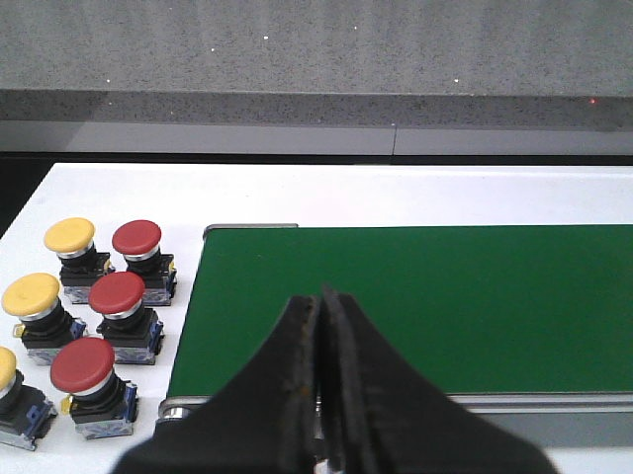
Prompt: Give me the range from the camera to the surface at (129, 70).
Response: ~22.3 in.

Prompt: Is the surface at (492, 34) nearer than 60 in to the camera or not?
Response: Yes.

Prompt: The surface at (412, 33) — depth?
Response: ~26.1 in.

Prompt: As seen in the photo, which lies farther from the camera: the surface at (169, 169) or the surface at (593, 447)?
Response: The surface at (169, 169).

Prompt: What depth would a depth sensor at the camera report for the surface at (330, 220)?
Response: ~20.3 in.

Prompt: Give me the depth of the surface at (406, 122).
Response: ~21.8 in.

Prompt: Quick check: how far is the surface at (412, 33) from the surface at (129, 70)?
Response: ~14.6 in.

